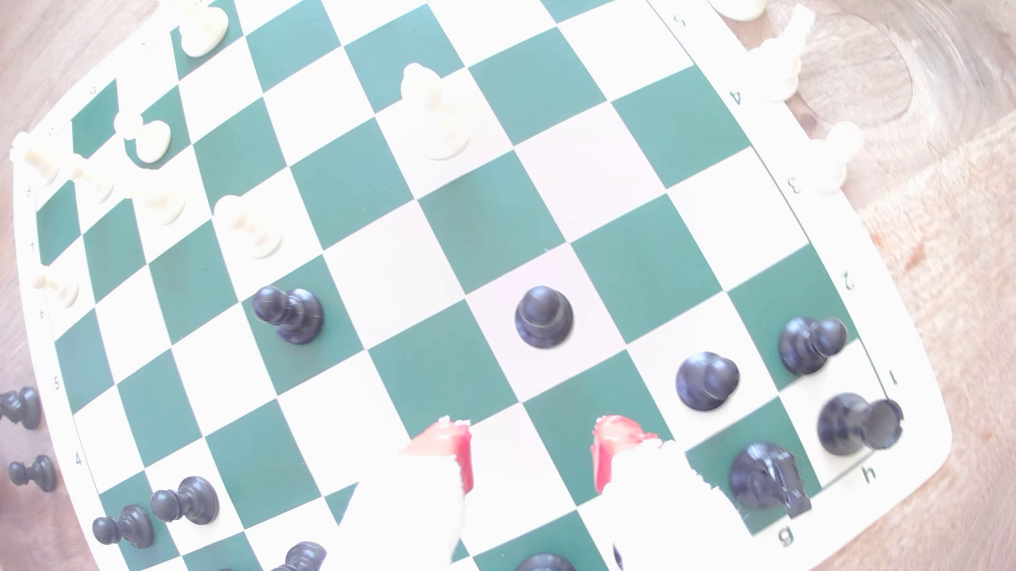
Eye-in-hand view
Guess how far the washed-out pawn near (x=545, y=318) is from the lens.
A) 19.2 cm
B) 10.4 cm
A) 19.2 cm

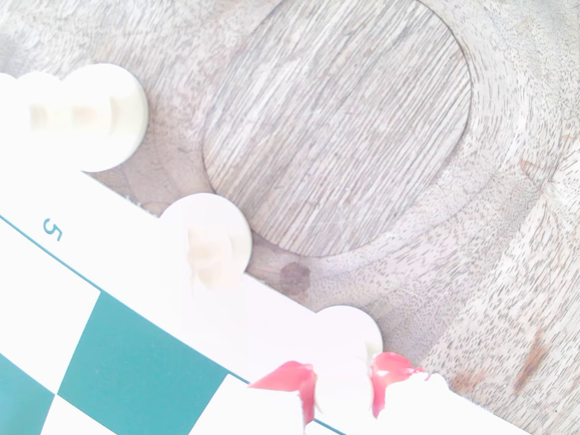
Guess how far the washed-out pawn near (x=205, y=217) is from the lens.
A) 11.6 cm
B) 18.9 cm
A) 11.6 cm

